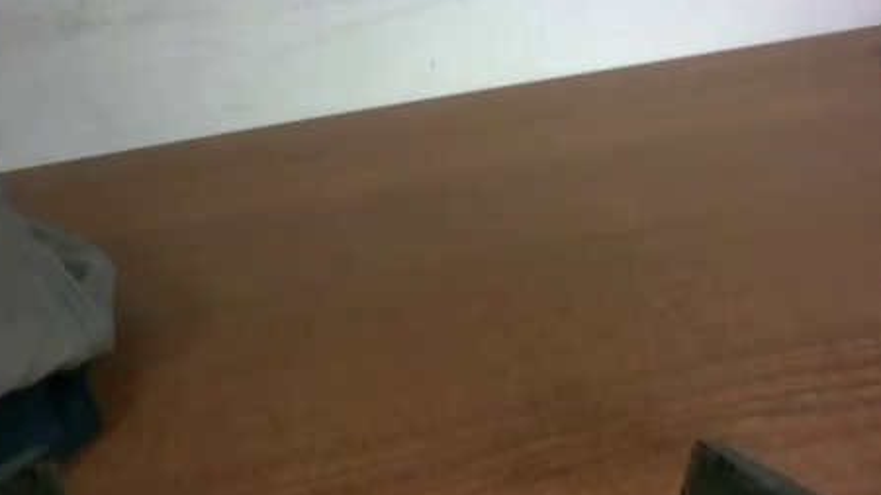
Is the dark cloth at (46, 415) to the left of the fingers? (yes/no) yes
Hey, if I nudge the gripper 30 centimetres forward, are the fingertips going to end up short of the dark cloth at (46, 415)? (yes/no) no
